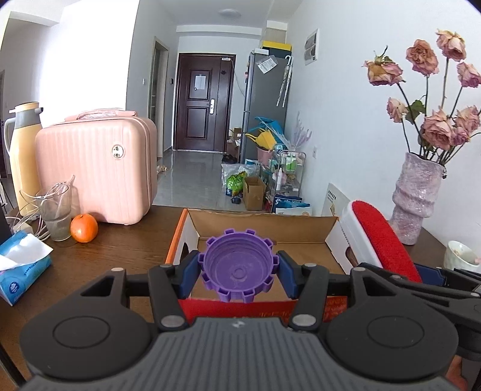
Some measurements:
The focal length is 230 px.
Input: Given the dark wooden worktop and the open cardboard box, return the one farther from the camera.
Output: the open cardboard box
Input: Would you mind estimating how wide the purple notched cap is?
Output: around 0.046 m
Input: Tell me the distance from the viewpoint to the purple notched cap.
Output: around 0.145 m
